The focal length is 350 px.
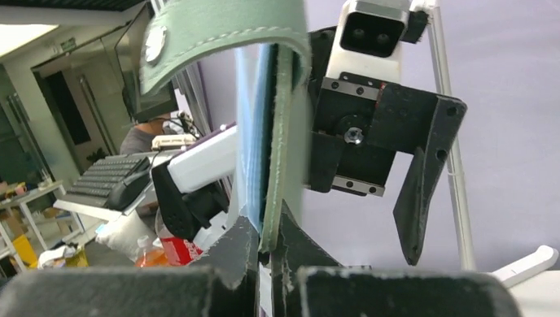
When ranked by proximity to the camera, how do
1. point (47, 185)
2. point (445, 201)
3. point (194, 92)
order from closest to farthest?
1. point (445, 201)
2. point (194, 92)
3. point (47, 185)

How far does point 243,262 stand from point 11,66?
6160 millimetres

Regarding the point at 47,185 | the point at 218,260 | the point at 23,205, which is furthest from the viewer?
the point at 47,185

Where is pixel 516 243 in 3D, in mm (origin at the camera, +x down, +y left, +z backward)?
(169, -469, -703)

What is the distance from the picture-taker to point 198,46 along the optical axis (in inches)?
3.51

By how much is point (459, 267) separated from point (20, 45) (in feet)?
18.598

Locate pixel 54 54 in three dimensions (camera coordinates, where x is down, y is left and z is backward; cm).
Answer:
(-147.0, 318.7, -487.5)

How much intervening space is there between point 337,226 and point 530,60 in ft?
1.605

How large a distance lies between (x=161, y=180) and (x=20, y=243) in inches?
152.33

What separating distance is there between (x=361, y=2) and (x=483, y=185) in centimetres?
57.8

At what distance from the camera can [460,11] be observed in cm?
60.5

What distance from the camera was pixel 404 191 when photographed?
0.270 meters

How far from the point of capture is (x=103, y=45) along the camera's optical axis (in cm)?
477.7

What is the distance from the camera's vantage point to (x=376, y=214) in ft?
2.578

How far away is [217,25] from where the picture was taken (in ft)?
0.291

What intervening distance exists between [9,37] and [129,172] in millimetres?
4694

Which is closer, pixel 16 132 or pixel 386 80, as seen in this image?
pixel 386 80

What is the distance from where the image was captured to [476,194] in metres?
0.698

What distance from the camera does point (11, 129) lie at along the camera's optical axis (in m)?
4.785

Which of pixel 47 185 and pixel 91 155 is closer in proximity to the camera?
pixel 47 185

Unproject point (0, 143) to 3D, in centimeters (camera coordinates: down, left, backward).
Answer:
(-20.8, 384.5, -469.0)

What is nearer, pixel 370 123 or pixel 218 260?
pixel 218 260

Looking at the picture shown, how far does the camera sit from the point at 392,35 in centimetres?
25.9
